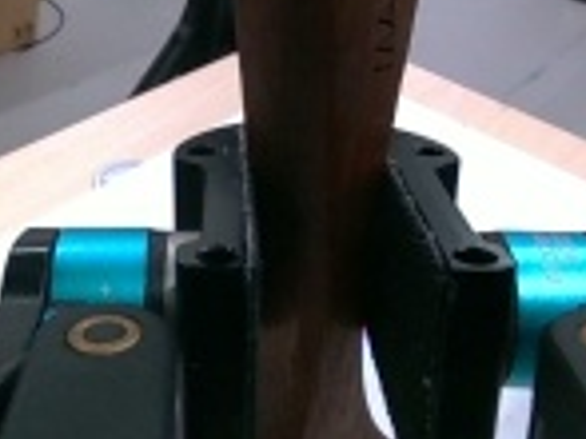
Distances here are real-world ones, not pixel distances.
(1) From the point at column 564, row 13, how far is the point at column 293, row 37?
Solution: Around 2967mm.
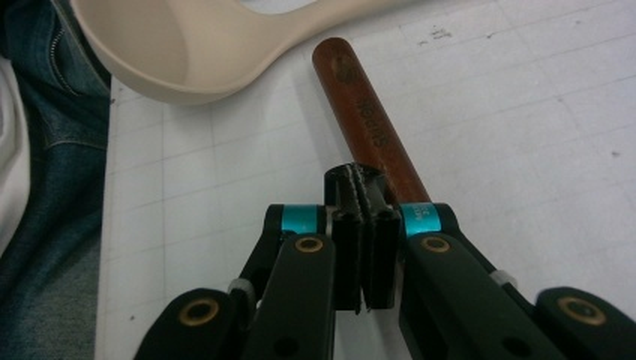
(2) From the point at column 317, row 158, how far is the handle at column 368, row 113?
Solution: Around 28mm.
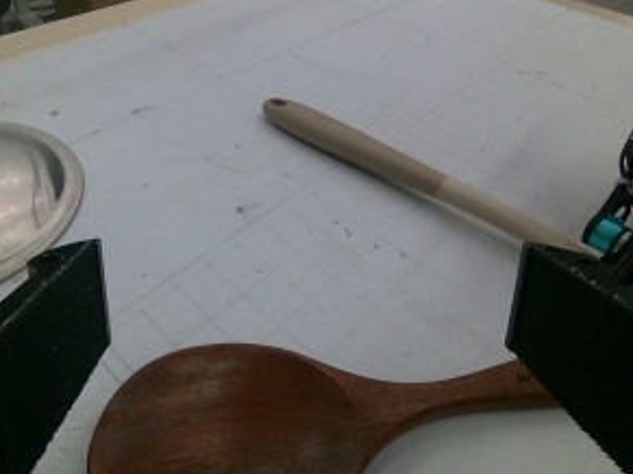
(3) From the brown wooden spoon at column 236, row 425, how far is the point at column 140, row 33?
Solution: Around 354mm.
